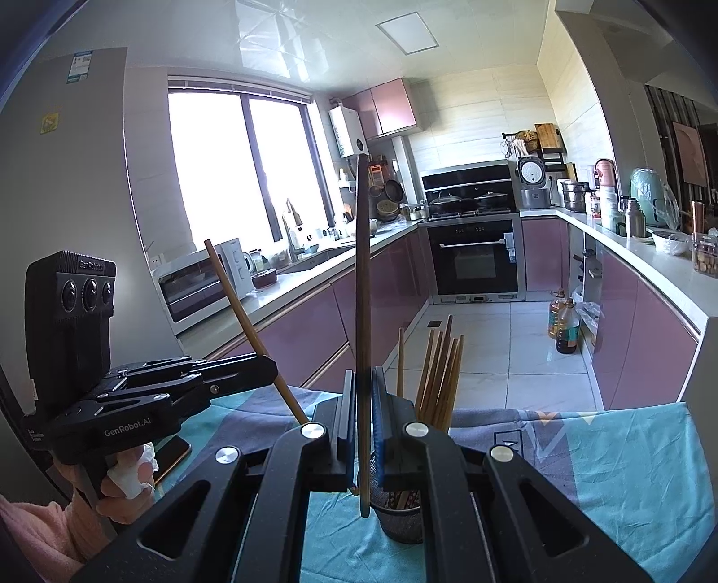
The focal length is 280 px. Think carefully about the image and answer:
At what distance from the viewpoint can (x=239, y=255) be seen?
103.3 cm

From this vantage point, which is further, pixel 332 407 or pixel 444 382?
pixel 444 382

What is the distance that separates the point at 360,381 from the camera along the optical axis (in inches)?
4.36

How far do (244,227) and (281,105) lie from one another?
1.241 m

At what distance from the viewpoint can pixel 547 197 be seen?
176.3 cm

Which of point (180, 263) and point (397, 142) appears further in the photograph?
point (397, 142)

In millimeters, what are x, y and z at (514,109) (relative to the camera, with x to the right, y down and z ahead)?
(1480, -1926, 1796)

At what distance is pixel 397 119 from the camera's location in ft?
7.095

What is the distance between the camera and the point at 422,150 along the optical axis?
2436mm

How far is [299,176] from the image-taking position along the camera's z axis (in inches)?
82.05

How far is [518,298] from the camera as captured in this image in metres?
2.146

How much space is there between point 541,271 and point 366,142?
2095mm

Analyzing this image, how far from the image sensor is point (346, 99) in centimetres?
225.2

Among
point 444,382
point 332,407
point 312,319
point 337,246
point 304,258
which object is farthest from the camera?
point 337,246

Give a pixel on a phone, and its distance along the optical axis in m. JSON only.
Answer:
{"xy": [172, 453], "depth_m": 0.382}

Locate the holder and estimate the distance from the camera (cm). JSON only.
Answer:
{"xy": [401, 515], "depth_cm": 17.4}

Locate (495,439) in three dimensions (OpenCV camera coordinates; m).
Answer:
(0.179, 0.172, 0.304)

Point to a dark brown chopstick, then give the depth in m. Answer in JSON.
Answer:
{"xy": [361, 287], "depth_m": 0.104}

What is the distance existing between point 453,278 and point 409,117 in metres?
1.607

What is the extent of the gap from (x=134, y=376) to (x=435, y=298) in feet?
8.365
